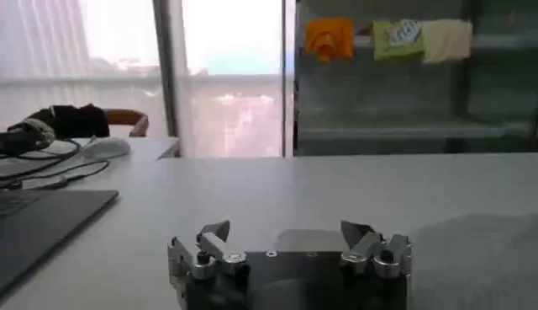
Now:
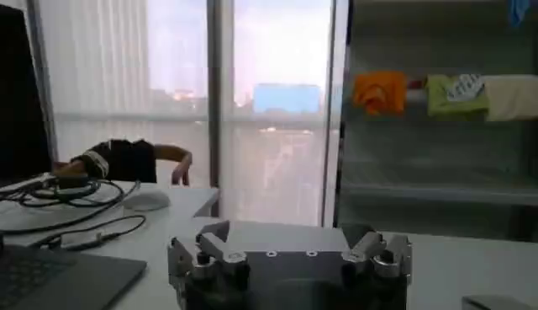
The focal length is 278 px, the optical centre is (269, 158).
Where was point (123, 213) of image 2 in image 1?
[84, 161]
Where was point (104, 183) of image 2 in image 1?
[57, 140]
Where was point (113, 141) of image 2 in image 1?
[56, 108]
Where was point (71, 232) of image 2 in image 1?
[32, 178]
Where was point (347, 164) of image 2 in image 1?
[303, 115]
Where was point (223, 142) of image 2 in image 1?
[179, 103]
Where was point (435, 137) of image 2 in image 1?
[382, 85]
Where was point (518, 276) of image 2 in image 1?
[436, 173]
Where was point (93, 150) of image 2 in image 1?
[34, 117]
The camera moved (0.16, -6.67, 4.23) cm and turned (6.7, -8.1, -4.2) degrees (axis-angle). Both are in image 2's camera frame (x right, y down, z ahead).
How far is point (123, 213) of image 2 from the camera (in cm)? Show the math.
In image 1: (84, 161)
Lens distortion: small
With the camera's turn undone = (84, 161) rotated by (-6.7, 8.1, 4.2) degrees = (134, 181)
Disparity in y = 181 − 213 = -32 px
Pixels from centre = 181 − 158 = 23 px
Depth = (focal length × move down − pixels from centre × move ahead) ÷ disparity = (278 × (-6.67) − 23 × 4.23) ÷ (-32) = (-1854.26 − 97.29) ÷ (-32) = -1951.55 ÷ (-32) = 61.0 cm
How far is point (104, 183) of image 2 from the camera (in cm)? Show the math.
In image 1: (57, 140)
Lens distortion: small
With the camera's turn undone = (57, 140) rotated by (-6.7, 8.1, 4.2) degrees = (115, 160)
Disparity in y = 160 − 183 = -23 px
Pixels from centre = 160 − 158 = 2 px
Depth = (focal length × move down − pixels from centre × move ahead) ÷ disparity = (278 × (-6.67) − 2 × 4.23) ÷ (-23) = (-1854.26 − 8.46) ÷ (-23) = -1862.72 ÷ (-23) = 81.0 cm
